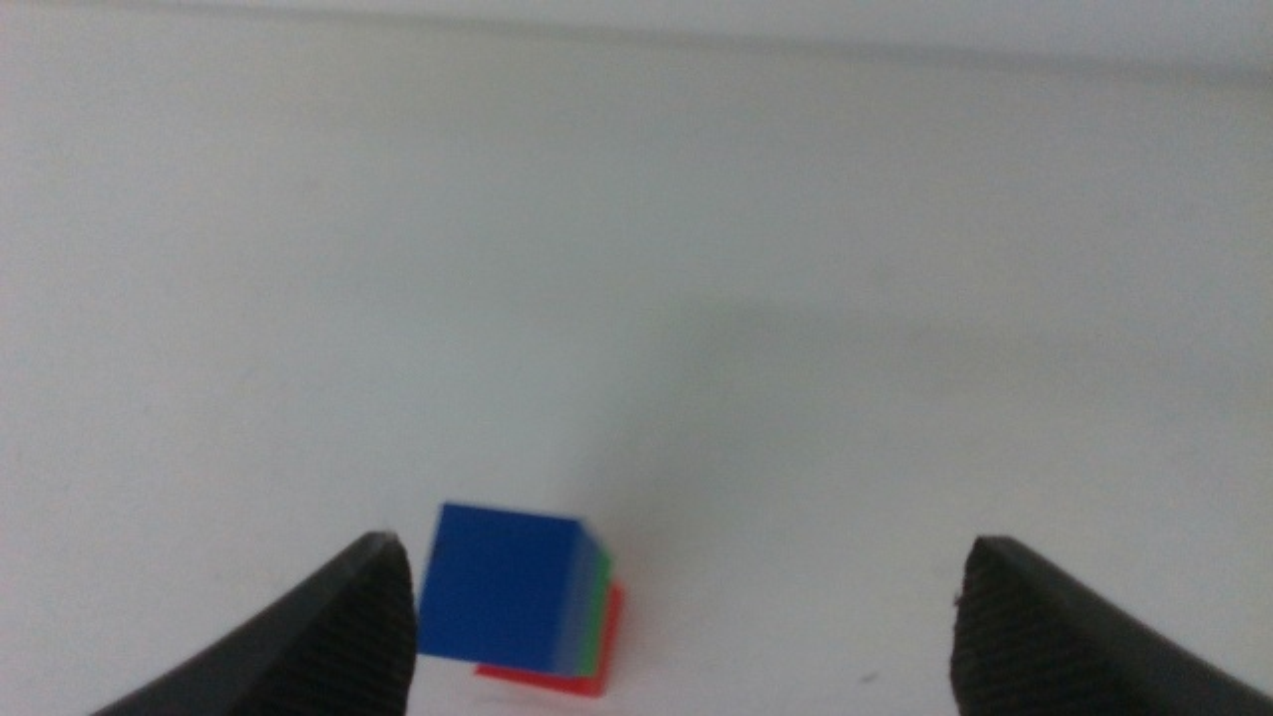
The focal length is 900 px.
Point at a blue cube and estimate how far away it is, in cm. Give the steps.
Pixel: (514, 563)
Endpoints: (501, 664), (524, 513)
Size in the image = sqrt((524 - 501)^2 + (664 - 513)^2) = 153 px
True size: about 5.0 cm
Depth = focal length * true size / size in the image = 900 * 5.0 / 153 = 29.4 cm
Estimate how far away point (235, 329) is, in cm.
51.4
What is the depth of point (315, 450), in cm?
48.2
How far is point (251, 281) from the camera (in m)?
0.526
